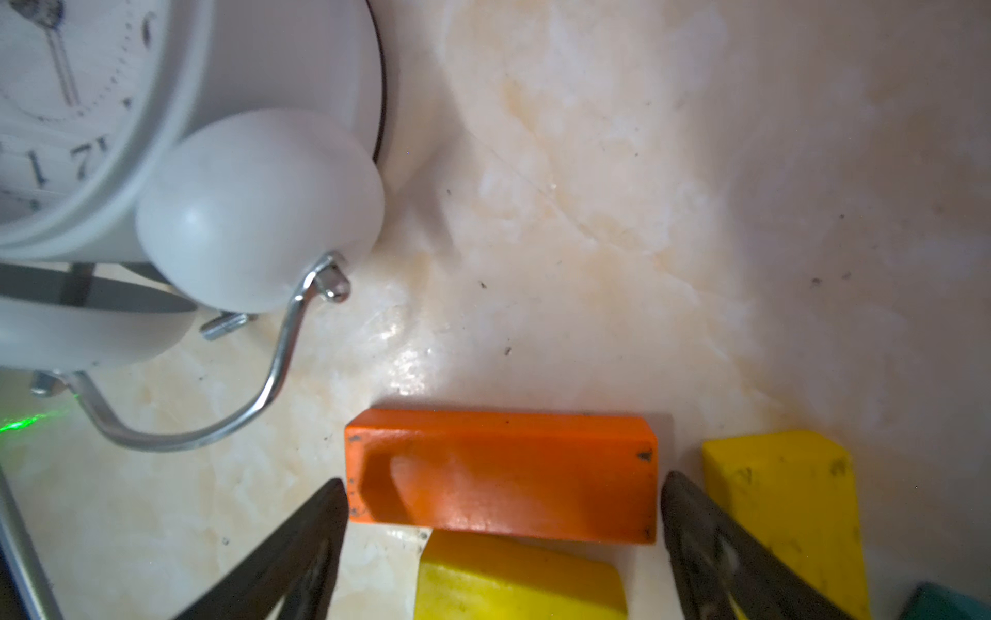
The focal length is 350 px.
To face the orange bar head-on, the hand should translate 4 millimetres right and 4 millimetres up.
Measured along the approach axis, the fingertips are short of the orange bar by 6 millimetres.
